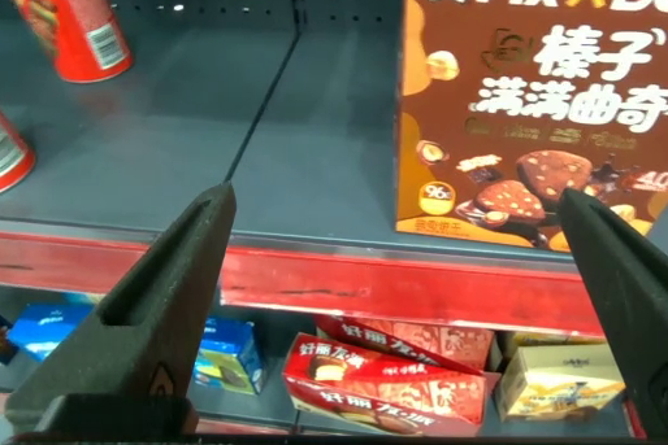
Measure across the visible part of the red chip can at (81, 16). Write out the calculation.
Actual size ≈ 6.8 cm
Edge pixels: (37, 38), (108, 3)
Size in pixels = √((108 − 37)² + (38 − 3)²) = 79 px
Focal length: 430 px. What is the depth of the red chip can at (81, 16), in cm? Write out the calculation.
Depth = focal length × actual size ÷ size in pixels = 430 × 6.8 ÷ 79 = 37.0 cm
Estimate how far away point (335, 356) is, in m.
0.528
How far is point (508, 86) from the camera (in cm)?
17.8
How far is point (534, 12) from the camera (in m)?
0.154
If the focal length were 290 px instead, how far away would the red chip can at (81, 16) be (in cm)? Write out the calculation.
Depth = focal length × actual size ÷ size in pixels = 290 × 6.8 ÷ 79 = 25.0 cm
